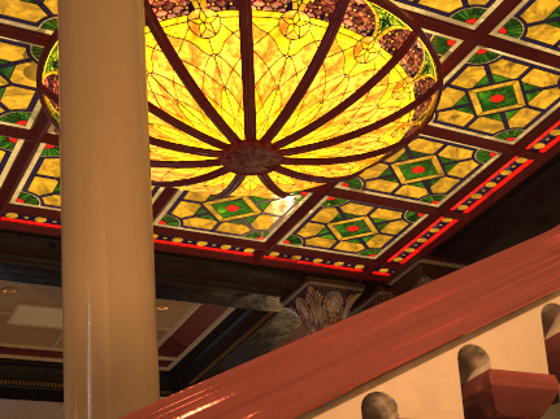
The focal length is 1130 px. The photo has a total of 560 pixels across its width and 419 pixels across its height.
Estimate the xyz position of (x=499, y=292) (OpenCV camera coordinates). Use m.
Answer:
(0.26, 0.09, 1.33)

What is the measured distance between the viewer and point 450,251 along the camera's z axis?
11.8 m

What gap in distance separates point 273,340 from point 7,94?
5036mm

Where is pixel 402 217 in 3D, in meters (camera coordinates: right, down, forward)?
(1.18, 0.06, 11.23)

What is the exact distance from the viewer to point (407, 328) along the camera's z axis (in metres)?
1.27

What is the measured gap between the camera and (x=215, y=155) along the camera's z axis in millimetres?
8854

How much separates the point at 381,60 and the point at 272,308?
14.9 feet

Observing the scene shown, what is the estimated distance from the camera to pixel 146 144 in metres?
4.98

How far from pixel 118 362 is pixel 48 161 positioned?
19.1ft

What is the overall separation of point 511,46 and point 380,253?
3.70 m

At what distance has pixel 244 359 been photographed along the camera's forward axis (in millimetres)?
13753

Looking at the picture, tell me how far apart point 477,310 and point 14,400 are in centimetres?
1481

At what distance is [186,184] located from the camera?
9424mm

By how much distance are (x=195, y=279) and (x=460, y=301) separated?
1047cm

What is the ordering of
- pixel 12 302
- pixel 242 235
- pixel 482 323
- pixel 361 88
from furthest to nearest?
pixel 12 302 → pixel 242 235 → pixel 361 88 → pixel 482 323

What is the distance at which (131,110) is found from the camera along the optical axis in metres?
4.96

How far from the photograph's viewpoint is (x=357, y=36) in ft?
26.9

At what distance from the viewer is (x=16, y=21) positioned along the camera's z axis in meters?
8.40

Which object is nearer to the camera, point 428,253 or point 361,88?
point 361,88

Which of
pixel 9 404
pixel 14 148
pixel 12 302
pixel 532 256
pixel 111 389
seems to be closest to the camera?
pixel 532 256

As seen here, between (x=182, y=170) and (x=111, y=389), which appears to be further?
(x=182, y=170)

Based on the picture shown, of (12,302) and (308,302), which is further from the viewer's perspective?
(12,302)

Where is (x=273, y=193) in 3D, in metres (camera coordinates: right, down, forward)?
(-0.05, -0.12, 9.92)
